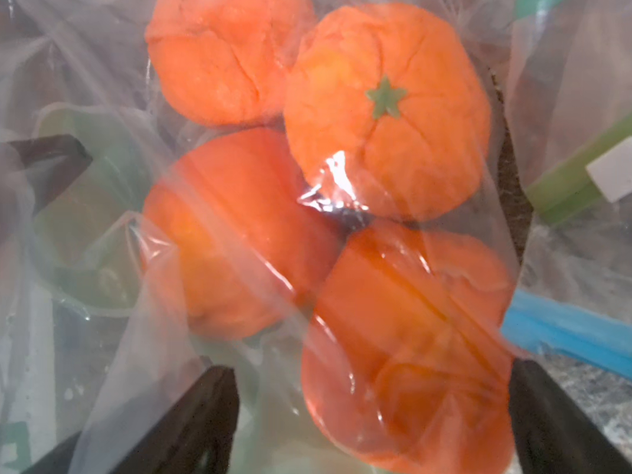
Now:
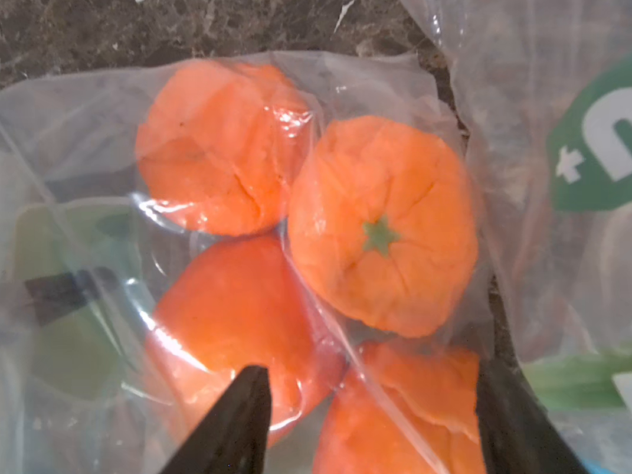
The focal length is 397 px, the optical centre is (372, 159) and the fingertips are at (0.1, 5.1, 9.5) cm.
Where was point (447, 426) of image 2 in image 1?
[448, 272]
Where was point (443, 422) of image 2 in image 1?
[444, 269]
